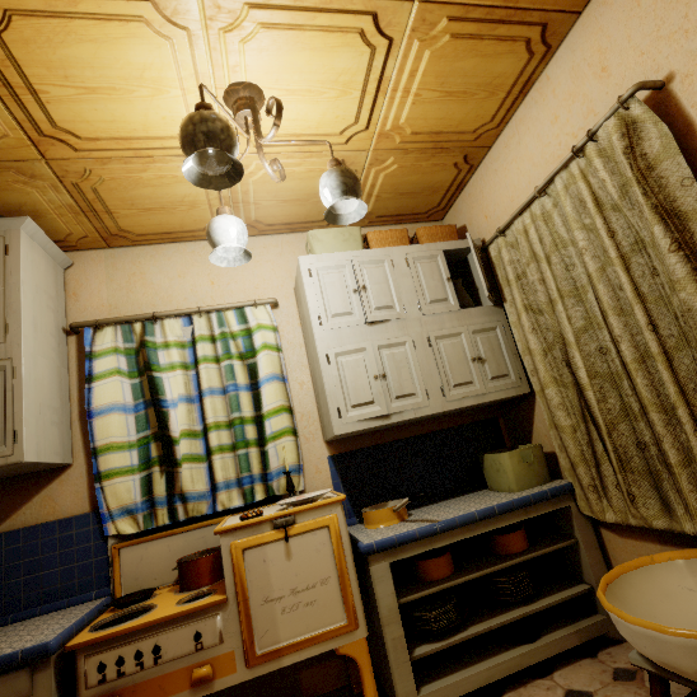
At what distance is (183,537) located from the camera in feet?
7.83

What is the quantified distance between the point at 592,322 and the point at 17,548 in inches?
126

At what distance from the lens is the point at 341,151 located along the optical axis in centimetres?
238

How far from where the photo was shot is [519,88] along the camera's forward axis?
217cm

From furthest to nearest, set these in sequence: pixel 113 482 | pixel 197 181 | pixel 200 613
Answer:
pixel 113 482, pixel 200 613, pixel 197 181

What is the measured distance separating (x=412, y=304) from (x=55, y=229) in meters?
2.23

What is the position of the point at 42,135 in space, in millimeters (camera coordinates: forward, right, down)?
(1914, -1389, -974)

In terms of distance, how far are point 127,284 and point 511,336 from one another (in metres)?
2.58

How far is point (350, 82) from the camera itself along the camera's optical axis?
6.36ft

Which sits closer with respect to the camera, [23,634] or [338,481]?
[23,634]

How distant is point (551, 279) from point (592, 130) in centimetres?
71

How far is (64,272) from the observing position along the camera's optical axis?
2.74 metres

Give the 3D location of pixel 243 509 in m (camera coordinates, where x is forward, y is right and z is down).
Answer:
(2.56, -0.64, 0.99)

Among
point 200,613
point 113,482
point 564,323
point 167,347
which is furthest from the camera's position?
point 167,347

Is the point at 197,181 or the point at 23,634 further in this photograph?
the point at 23,634

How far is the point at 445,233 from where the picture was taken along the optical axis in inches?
115

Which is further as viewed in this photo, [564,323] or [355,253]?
[355,253]

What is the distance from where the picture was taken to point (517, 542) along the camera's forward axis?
7.33 ft

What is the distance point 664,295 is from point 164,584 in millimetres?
2837

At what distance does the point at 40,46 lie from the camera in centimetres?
155

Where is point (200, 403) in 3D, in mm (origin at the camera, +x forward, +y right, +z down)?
(2610, -923, 344)

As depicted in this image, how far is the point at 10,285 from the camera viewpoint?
218 centimetres

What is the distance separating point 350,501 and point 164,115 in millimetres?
2356
